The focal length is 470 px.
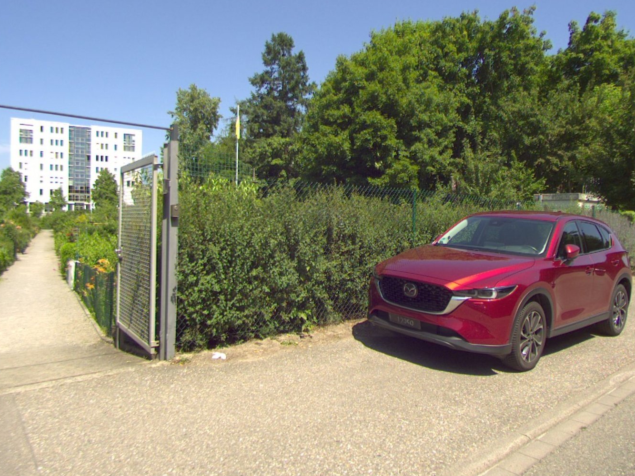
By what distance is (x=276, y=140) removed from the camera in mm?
42648

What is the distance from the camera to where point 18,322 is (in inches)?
372

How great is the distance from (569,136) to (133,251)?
2397cm

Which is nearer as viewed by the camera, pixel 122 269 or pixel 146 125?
pixel 146 125

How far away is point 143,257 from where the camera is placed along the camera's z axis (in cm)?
527

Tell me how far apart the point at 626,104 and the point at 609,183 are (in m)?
2.34

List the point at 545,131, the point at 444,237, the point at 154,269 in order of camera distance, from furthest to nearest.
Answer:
the point at 545,131 > the point at 444,237 > the point at 154,269

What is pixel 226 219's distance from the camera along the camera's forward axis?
5147 millimetres

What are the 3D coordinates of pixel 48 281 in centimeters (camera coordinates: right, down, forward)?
(-1186, 184, 2042)

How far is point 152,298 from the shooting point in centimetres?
518

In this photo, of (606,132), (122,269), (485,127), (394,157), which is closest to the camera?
(122,269)

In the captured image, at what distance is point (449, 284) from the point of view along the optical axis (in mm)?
4745

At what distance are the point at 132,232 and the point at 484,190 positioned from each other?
19454mm

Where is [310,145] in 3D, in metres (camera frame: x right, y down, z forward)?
(-0.45, -5.25, 27.91)

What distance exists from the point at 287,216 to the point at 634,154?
13548 millimetres

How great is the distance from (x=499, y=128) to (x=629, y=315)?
19558mm

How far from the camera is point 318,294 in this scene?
5.97 m

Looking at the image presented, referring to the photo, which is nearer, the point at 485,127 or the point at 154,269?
the point at 154,269

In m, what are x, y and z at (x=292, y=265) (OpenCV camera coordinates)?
(-0.30, 0.32, 5.68)

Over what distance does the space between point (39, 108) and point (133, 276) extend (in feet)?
7.51

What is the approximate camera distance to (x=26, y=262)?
3260 centimetres

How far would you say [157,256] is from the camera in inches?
200

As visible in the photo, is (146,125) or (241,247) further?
(241,247)
